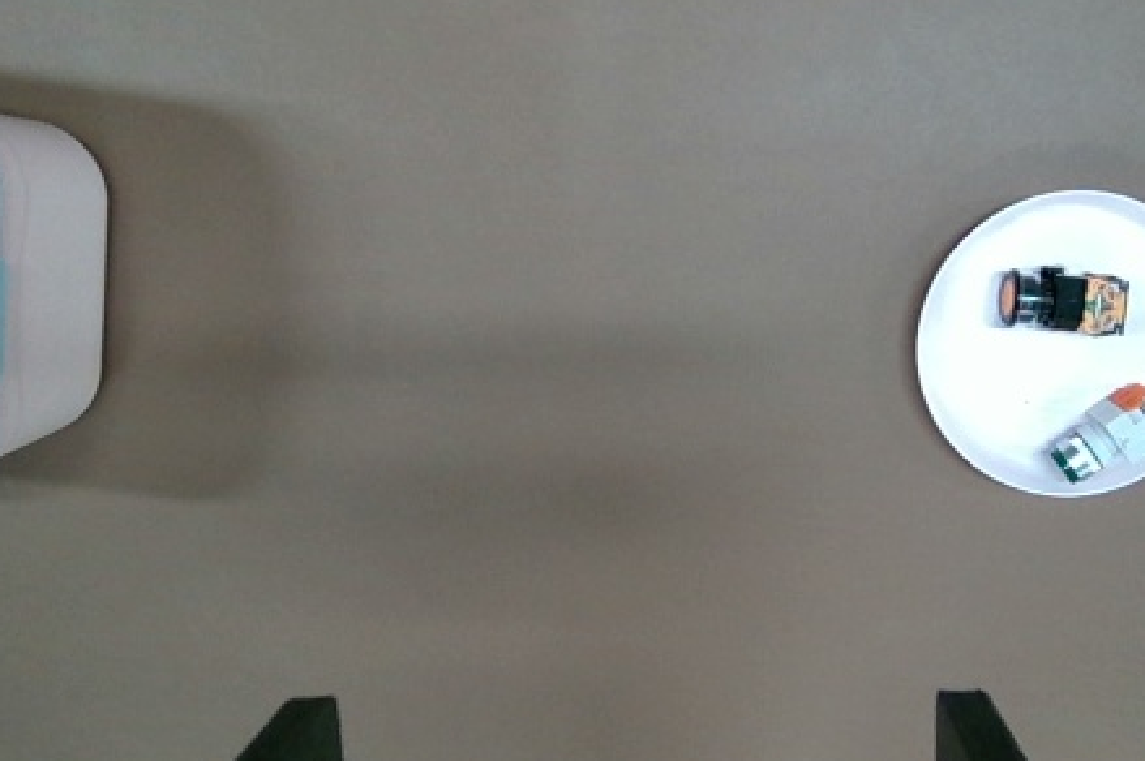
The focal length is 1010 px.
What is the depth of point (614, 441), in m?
0.641
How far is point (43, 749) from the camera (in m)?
0.698
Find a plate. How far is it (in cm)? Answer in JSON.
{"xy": [1002, 387], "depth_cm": 61.8}
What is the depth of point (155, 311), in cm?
64.4
